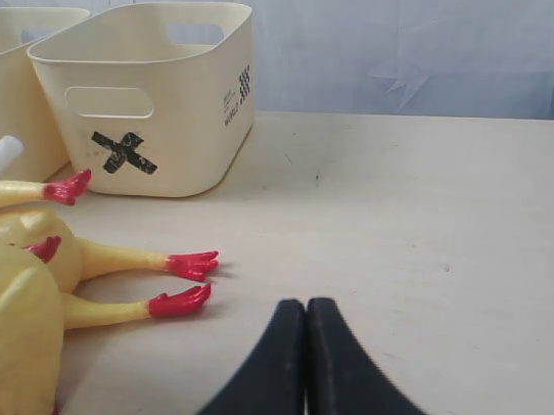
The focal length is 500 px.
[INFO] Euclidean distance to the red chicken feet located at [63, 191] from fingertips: 26.5 centimetres
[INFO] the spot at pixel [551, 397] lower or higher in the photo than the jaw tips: lower
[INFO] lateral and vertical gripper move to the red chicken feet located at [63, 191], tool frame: left 15.4 centimetres; down 3.7 centimetres
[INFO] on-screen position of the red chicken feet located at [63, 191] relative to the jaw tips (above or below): above
